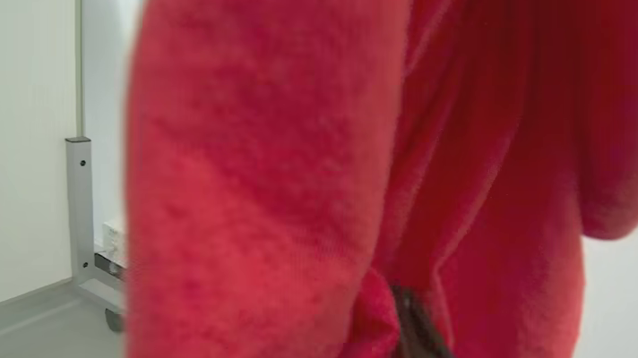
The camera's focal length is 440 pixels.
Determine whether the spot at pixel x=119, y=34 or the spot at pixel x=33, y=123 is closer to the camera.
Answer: The spot at pixel x=33, y=123 is closest.
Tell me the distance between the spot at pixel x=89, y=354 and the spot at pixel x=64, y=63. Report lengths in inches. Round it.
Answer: That's roughly 21 in.
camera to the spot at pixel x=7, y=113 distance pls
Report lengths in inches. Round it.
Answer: 29 in.
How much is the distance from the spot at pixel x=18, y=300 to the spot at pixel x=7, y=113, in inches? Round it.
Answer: They're about 14 in apart.
